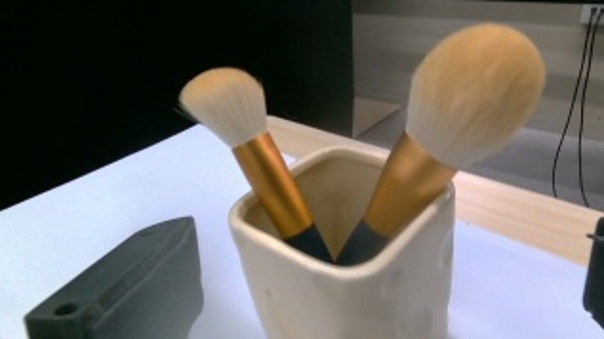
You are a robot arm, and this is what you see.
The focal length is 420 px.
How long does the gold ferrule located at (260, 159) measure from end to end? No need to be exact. 2 in
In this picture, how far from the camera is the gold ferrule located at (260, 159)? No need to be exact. 7 in
